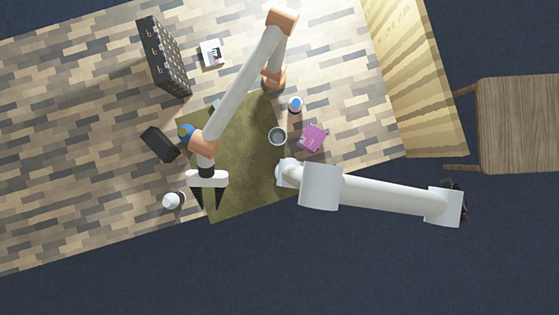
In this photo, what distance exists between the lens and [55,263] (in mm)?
2301

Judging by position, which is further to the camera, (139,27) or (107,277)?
(107,277)

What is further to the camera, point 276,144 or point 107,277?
point 107,277

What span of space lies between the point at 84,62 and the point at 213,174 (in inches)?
28.46

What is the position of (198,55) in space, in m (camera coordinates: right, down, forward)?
(-0.305, -0.379, 1.522)

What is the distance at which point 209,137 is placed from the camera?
115.2 cm

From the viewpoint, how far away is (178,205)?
143.3 cm

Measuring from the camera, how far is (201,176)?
4.053 feet

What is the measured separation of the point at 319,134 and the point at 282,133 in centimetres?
20.9

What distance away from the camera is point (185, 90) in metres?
1.42

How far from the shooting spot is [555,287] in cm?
228.1

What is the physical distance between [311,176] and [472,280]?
190.6 cm

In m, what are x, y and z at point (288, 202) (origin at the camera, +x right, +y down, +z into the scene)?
(0.051, 0.255, 2.295)

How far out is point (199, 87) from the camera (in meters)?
1.52

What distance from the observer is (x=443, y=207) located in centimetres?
99.0

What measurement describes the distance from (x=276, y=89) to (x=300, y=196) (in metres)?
0.76

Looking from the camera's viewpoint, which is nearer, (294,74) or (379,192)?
(379,192)
